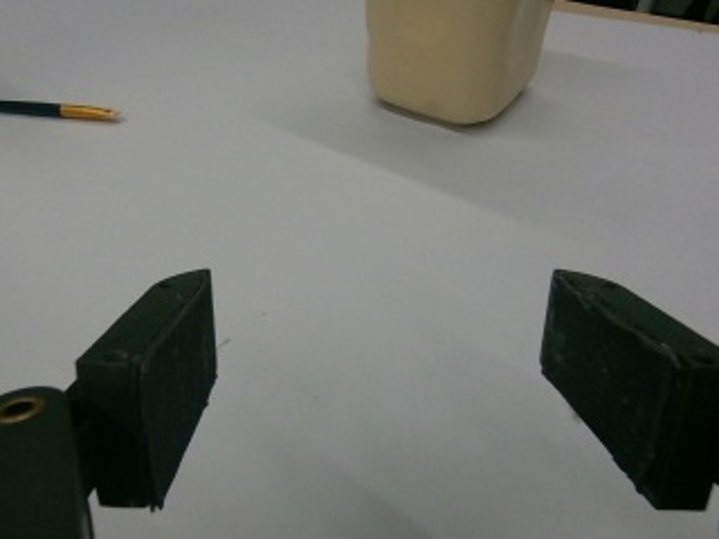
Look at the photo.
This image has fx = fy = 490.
- What distance separates the surface at (333, 158) from the surface at (522, 284)?
- 0.121 meters.
- At what distance from the camera does the surface at (333, 158) appear?
- 0.263 meters.
- Which object has the greater depth, the surface at (362, 86) or the surface at (569, 470)?
- The surface at (362, 86).
- How far away does the surface at (446, 373) sit from the point where this was shot?
- 0.171 meters.
- Is the surface at (576, 104) at less than 0.23 meters from the camera? Return a boolean.
- False
- How far does the surface at (522, 284) lie from the point of view of this shot?
- 0.199 meters.
